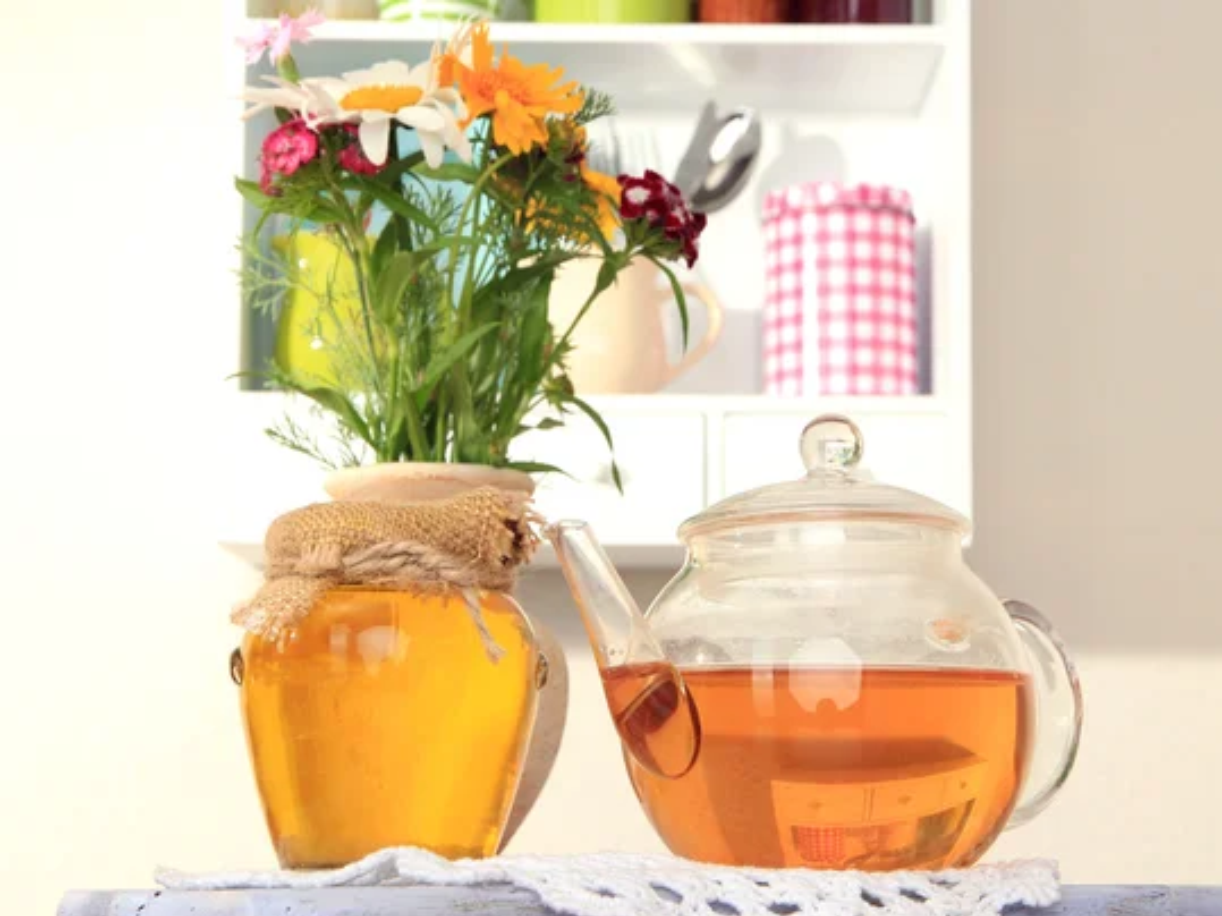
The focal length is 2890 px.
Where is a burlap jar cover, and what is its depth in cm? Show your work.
Location: (418, 567)
Edge pixels: (286, 513), (563, 663)
Span in pixels = √((563 - 286)² + (663 - 513)²) = 315 px
Real span ≈ 10.7 cm
Depth = focal length × real span / span in pixels = 2890 × 10.7 / 315 = 98.2 cm
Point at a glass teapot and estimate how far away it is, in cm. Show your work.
Location: (830, 679)
Edge pixels: (572, 592), (1071, 756)
Span in pixels = √((1071 - 572)² + (756 - 592)²) = 525 px
Real span ≈ 16.5 cm
Depth = focal length × real span / span in pixels = 2890 × 16.5 / 525 = 90.8 cm
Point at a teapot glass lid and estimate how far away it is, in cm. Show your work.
Location: (826, 490)
Edge pixels: (681, 524), (964, 515)
Span in pixels = √((964 - 681)² + (524 - 515)²) = 283 px
Real span ≈ 9.2 cm
Depth = focal length × real span / span in pixels = 2890 × 9.2 / 283 = 94.0 cm
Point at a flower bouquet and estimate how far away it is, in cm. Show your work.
Location: (440, 241)
Edge pixels: (418, 64), (477, 463)
Span in pixels = √((477 - 418)² + (463 - 64)²) = 403 px
Real span ≈ 15.1 cm
Depth = focal length × real span / span in pixels = 2890 × 15.1 / 403 = 108.3 cm
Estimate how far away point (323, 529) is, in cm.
97.5
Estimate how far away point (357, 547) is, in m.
0.973
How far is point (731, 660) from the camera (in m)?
0.908
